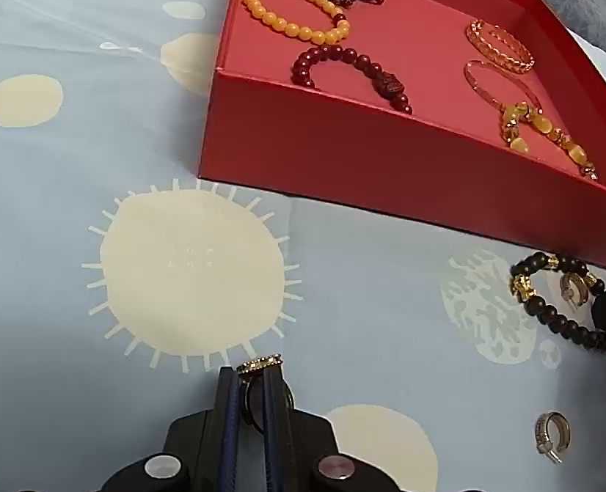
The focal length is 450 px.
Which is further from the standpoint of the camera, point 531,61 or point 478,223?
point 531,61

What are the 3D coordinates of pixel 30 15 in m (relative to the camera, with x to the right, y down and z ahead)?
(-0.139, -0.125, 0.183)

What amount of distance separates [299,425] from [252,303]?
2.11 inches

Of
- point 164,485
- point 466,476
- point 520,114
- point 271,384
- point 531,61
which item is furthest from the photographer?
point 531,61

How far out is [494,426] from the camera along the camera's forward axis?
5.60 inches

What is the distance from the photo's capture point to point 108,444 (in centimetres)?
10.4

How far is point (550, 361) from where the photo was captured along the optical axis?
166 millimetres

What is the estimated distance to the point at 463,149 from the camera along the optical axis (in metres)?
0.141

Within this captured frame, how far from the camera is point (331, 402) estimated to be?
13.0cm

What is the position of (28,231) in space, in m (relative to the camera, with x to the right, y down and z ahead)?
(-0.088, -0.005, 0.127)

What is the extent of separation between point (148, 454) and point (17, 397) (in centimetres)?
4.0

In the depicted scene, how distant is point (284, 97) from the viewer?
12.5 centimetres

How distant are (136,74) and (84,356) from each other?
125 millimetres

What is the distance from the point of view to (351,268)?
158 millimetres

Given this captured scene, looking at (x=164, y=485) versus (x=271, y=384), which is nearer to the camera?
(x=164, y=485)

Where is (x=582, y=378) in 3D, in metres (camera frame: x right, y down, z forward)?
(0.126, 0.057, 0.167)

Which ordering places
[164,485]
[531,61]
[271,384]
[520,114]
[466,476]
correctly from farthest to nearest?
[531,61] > [520,114] > [466,476] > [271,384] > [164,485]

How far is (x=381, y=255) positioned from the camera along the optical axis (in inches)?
6.49

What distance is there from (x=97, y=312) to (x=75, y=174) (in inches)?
2.12

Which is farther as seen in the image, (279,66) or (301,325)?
(279,66)

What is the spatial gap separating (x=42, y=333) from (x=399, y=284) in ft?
0.393

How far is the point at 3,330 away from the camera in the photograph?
4.29 inches

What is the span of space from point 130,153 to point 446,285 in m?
0.129
